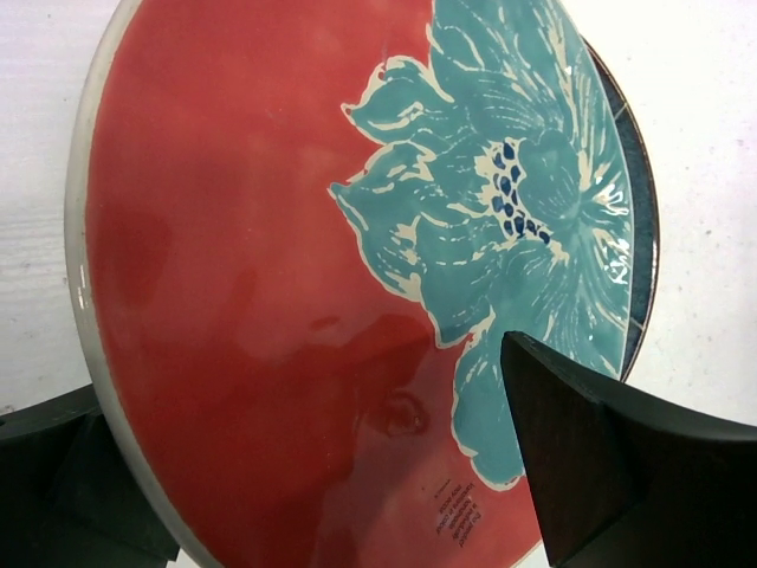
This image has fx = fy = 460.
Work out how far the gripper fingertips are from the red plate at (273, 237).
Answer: 5.2 centimeters
